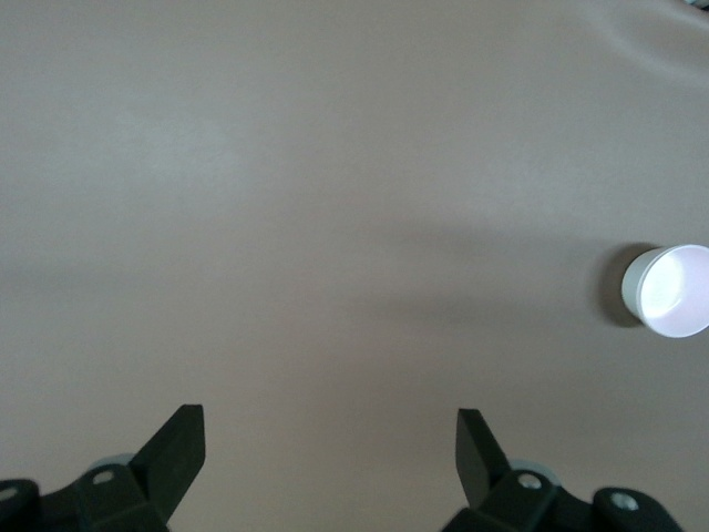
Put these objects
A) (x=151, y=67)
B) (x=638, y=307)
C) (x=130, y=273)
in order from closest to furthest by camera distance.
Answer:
(x=151, y=67) → (x=130, y=273) → (x=638, y=307)

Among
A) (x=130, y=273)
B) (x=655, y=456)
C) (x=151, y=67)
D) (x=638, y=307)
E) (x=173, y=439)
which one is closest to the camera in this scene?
(x=173, y=439)

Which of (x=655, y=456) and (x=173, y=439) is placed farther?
(x=655, y=456)

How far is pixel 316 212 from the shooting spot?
1.717 ft

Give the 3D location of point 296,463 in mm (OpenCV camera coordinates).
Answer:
(-83, 259, 575)

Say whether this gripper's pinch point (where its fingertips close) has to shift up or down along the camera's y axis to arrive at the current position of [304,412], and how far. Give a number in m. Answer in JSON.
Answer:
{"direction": "down", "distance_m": 0.125}

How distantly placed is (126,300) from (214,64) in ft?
0.976

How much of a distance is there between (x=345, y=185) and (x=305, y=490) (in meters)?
0.411

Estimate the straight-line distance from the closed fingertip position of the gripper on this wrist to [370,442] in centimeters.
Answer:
44.9

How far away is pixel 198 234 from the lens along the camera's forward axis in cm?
51.5

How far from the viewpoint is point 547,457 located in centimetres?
60.8

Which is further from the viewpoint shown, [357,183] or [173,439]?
[357,183]

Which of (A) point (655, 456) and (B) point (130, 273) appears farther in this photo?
(A) point (655, 456)

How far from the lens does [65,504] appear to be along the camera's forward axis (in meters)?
0.101

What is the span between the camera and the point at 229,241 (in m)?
0.519

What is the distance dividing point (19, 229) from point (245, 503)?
444 millimetres

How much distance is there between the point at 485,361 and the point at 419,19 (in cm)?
43.5

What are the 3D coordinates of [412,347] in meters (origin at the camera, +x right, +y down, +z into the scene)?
(0.072, 0.100, 0.563)

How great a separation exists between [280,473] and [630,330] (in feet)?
1.700

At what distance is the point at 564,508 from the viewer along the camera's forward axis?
101 mm

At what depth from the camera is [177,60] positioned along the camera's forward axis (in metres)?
0.481

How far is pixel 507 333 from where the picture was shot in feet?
1.879

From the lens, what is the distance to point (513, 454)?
60.2cm

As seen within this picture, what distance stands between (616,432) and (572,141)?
16.40 inches

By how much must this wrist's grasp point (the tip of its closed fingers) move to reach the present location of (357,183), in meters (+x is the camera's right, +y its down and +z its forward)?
(0.009, -0.168, 0.358)

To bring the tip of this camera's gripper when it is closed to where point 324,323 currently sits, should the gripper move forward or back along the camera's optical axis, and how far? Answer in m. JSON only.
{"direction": "forward", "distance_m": 0.382}

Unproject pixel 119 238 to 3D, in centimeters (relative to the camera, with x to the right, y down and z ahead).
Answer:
(-28.4, -3.8, 50.7)
